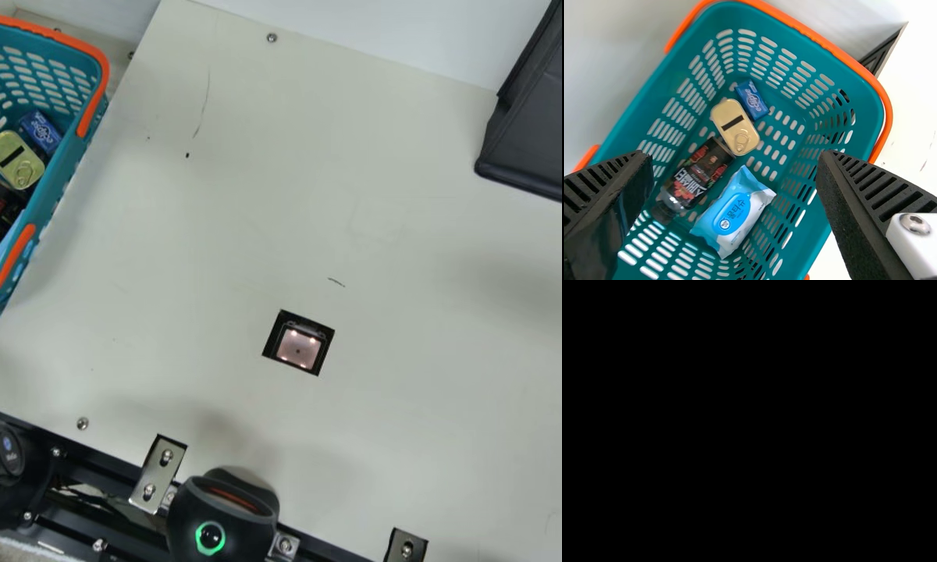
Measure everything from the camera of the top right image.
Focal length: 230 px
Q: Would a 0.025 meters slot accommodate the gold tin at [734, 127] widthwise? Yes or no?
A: No
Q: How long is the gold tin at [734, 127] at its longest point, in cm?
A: 10.1 centimeters
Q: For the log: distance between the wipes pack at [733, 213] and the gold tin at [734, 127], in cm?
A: 14.7 centimeters
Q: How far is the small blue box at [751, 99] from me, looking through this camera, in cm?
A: 43.7 centimeters
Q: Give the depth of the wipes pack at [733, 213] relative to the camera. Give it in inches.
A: 15.1 inches
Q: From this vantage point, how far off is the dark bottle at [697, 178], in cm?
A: 37.0 centimeters
